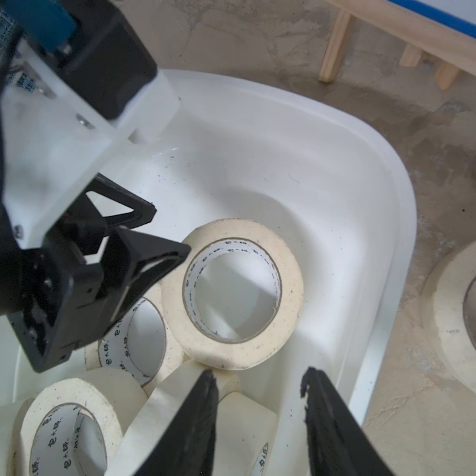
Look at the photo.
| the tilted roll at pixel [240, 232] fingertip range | 144 mm |
